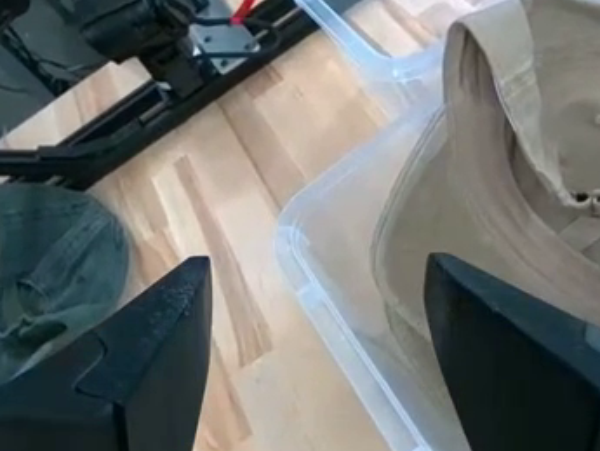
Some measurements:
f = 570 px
Next: the spot at (599,173) or the spot at (512,70), which is closer to the camera?
Answer:
spot at (512,70)
what is the distance from camera to the spot at (270,91) minus the distance to the spot at (543,53)
(Unit: centimetres)
Answer:
29.6
What distance separates the spot at (143,387) from the camera, in centimetres?
Answer:
6.7
